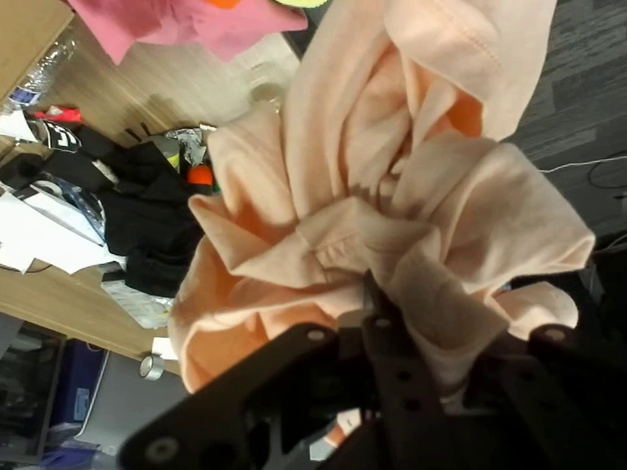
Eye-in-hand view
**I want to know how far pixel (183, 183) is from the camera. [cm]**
90.9 cm, roughly.

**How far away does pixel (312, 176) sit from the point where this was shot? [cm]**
Looks like 17.4 cm.

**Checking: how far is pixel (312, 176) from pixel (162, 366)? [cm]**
~188.2 cm

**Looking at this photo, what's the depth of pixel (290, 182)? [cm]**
The depth is 17.6 cm.

